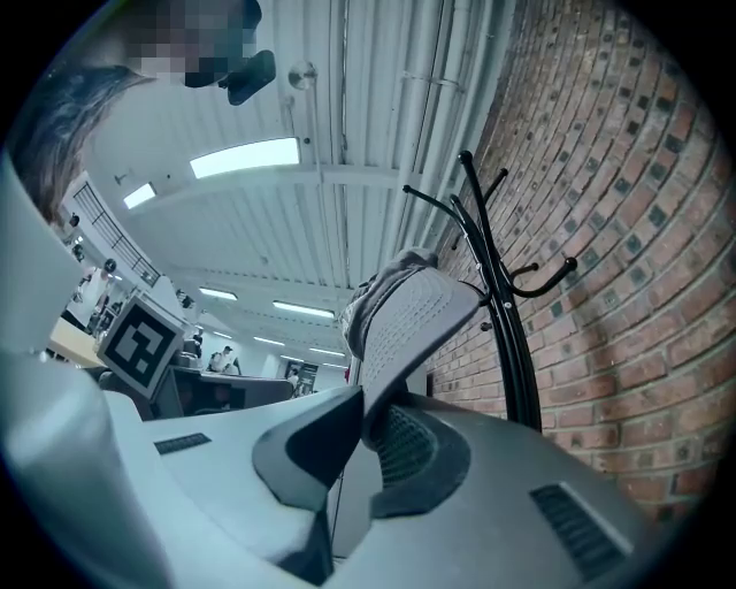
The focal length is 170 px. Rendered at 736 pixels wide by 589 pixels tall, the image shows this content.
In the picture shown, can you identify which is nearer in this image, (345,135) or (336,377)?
(345,135)

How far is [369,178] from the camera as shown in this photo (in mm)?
1297

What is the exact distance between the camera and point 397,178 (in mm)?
1271

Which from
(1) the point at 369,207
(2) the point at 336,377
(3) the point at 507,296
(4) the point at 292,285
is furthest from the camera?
(2) the point at 336,377

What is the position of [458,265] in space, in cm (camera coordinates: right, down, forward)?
(59.5, -20.6, 107.4)

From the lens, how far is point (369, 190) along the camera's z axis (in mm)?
1586

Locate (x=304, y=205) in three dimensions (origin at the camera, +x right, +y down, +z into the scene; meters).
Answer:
(-0.733, -1.033, 1.783)

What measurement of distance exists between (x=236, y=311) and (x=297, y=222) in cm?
363.8

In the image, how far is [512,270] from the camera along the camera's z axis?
1.894 ft

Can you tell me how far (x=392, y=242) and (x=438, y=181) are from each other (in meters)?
0.676

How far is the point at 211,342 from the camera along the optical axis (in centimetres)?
426.6

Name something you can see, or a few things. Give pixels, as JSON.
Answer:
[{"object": "cap", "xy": [403, 310]}]

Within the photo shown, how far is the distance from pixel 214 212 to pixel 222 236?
475 millimetres

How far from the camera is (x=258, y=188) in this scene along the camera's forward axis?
1604 mm

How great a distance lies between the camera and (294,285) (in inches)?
119.29

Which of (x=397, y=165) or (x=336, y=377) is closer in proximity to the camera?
(x=397, y=165)

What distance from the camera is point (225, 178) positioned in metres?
1.302

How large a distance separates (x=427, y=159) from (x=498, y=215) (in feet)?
2.168
